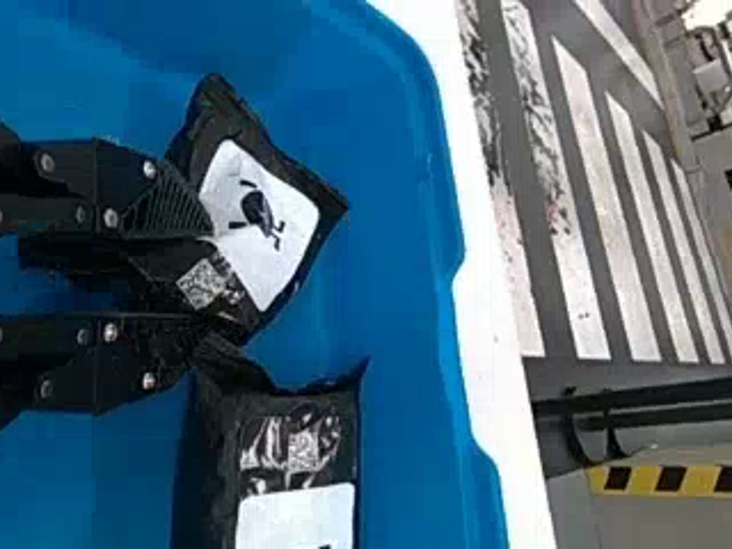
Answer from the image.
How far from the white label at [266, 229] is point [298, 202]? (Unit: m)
about 0.025 meters
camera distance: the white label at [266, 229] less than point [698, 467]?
yes
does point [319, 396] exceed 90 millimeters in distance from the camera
yes
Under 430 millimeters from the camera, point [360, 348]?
yes
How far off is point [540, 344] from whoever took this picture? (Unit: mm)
about 1960 millimeters
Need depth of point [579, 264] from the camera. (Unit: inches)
about 97.0 inches
